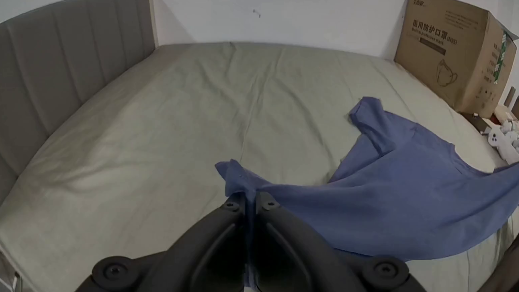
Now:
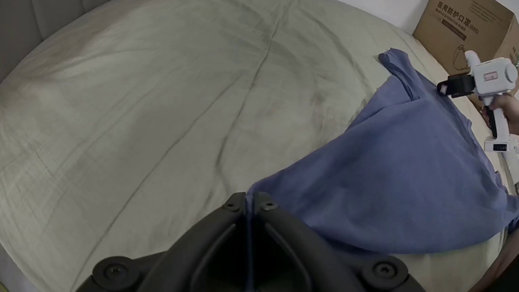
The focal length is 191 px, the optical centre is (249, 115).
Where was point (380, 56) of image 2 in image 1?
[350, 115]
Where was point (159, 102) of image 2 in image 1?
[161, 219]
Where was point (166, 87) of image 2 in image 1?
[164, 205]
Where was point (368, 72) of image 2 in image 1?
[338, 146]
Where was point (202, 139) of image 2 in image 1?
hidden
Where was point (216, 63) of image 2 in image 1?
[200, 175]
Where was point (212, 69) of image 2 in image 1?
[197, 183]
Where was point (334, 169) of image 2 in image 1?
hidden
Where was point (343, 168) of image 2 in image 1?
hidden
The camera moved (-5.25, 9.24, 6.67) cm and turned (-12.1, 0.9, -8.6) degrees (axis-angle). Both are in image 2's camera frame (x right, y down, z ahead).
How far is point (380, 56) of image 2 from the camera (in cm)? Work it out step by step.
Match in image 1: (350, 115)
Lens distortion: too large to triangulate
Depth by eye ≈ 36.8 cm
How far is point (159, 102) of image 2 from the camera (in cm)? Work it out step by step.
Match in image 1: (161, 219)
Lens distortion: too large to triangulate
Depth by eye ≈ 19.0 cm
